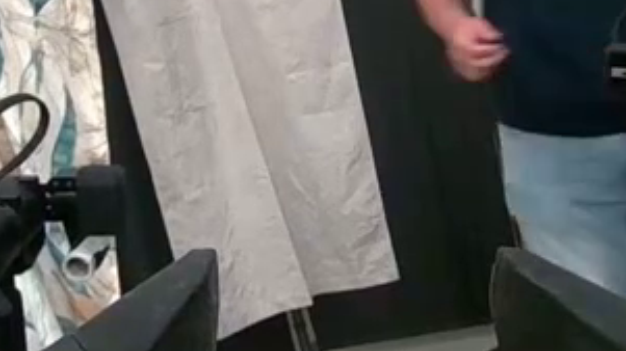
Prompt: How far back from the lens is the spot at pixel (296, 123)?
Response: 2.12 m

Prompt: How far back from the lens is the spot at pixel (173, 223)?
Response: 1.99 m

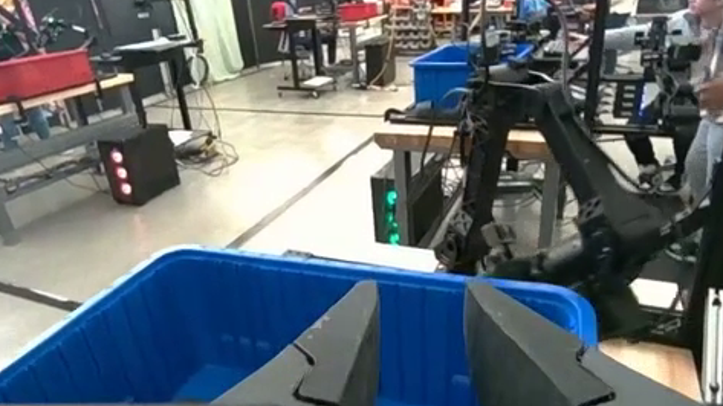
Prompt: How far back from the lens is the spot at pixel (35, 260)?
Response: 3.02 m

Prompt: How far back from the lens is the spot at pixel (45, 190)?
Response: 4.05 m

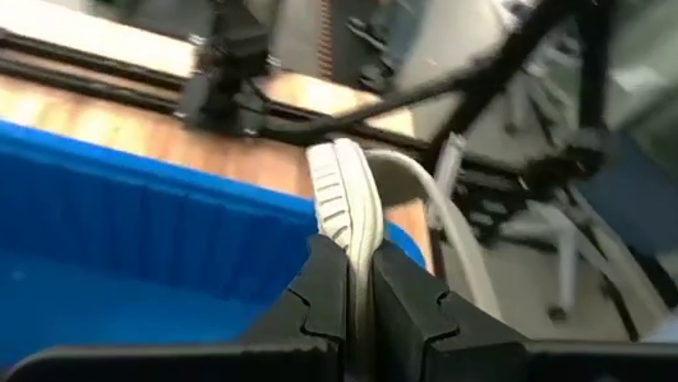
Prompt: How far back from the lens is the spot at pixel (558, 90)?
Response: 2.55 m

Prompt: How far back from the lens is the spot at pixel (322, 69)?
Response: 2.33 m

